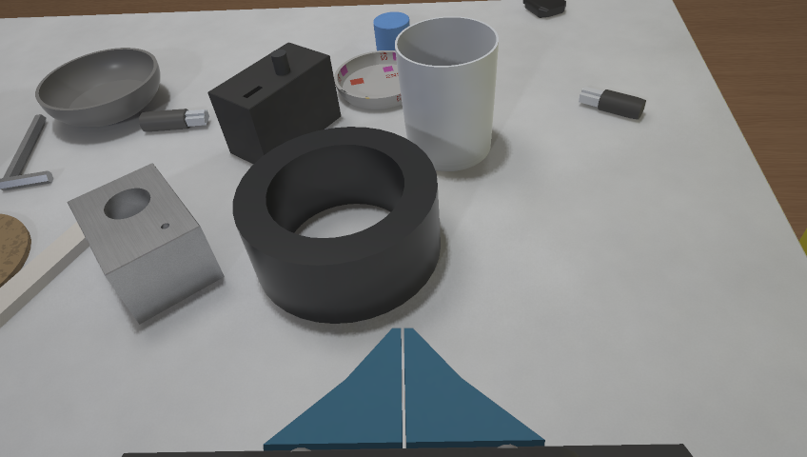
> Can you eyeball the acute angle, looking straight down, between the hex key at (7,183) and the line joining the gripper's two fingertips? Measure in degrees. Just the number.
81
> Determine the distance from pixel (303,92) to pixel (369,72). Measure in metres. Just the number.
0.097
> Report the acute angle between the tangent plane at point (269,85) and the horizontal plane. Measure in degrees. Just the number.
0
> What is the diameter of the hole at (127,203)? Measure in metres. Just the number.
0.026
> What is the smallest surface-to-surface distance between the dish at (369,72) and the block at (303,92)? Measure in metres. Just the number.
0.011
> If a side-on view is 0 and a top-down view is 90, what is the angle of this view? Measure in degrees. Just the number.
45
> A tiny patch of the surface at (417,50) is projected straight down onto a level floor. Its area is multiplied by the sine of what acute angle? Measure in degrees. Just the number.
1
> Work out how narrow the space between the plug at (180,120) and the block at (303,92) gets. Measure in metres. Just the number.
0.040
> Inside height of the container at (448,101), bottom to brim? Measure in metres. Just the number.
0.078
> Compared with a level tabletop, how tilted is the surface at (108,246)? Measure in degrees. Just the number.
0
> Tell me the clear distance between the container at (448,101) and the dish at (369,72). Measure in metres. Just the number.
0.031
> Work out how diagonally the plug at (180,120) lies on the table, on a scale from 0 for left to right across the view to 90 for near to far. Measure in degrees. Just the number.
1
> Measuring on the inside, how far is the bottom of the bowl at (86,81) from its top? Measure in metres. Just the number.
0.023
